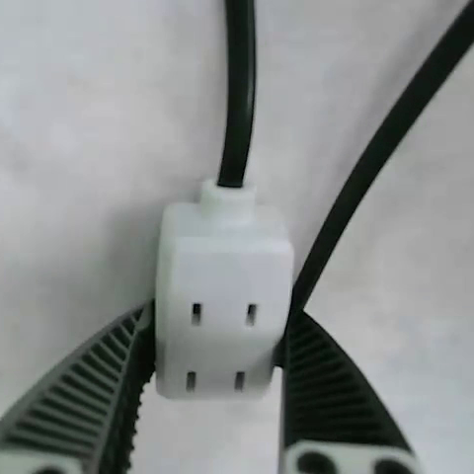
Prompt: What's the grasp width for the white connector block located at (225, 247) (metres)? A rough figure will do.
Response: I'd say 0.03m.

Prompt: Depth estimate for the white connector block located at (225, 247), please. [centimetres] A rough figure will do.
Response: I'd estimate 10cm.

